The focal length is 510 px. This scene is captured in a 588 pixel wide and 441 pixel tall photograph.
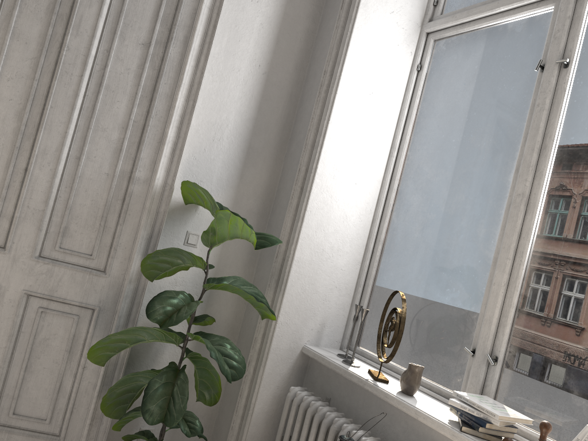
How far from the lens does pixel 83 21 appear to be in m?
2.57

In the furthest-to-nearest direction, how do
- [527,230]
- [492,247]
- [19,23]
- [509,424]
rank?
[19,23] > [492,247] > [527,230] > [509,424]

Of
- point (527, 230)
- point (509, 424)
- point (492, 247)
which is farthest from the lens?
point (492, 247)

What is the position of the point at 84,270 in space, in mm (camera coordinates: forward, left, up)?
(2569, 1056, -231)

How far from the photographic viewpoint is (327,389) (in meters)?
2.63

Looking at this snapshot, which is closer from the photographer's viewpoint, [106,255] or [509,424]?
[509,424]

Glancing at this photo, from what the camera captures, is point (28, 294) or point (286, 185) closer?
point (28, 294)

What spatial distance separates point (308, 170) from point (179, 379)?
125cm

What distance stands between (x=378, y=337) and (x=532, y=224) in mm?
919

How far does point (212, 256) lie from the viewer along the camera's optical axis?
2.83 m

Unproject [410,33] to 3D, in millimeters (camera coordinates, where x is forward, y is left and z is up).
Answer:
(2943, -672, 1106)

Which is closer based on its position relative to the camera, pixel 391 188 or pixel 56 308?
pixel 56 308

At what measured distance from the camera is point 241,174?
2.87 meters

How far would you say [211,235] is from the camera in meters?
2.41

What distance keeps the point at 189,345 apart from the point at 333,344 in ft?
2.64

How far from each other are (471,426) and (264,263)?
142cm

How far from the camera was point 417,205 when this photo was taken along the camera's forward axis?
2.74 metres

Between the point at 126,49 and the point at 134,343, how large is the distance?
1.49m

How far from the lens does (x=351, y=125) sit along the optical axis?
9.14 feet

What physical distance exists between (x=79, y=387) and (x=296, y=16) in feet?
7.67

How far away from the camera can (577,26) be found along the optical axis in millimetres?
2182

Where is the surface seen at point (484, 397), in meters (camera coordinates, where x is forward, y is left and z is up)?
(2.04, -0.77, -0.69)

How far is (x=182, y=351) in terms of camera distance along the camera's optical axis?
2398 mm
